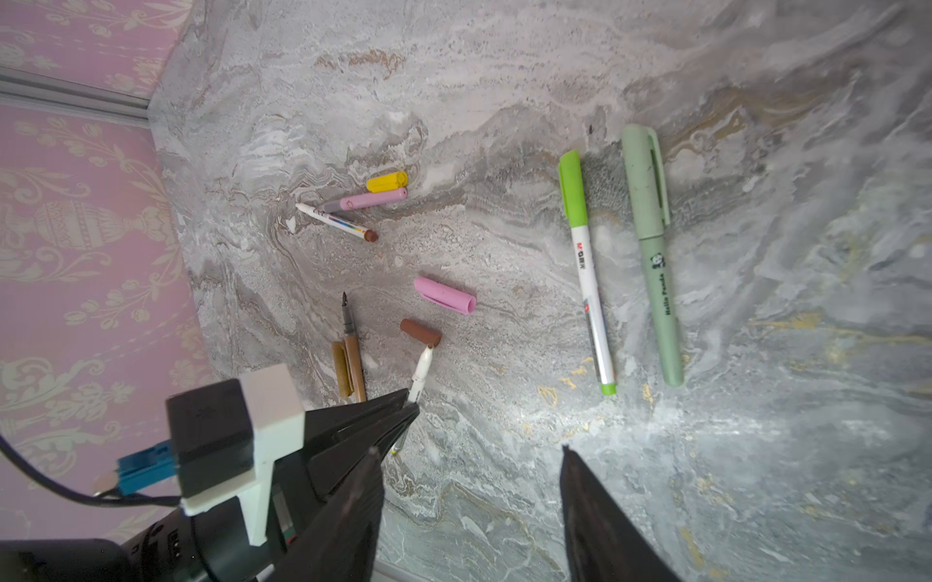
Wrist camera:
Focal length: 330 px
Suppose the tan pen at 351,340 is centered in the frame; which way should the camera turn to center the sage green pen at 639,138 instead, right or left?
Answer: Right
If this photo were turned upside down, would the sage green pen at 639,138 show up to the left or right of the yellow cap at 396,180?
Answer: Left
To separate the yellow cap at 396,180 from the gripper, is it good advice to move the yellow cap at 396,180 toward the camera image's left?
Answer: Yes
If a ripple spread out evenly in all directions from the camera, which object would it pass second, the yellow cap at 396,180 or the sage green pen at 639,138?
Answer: The yellow cap
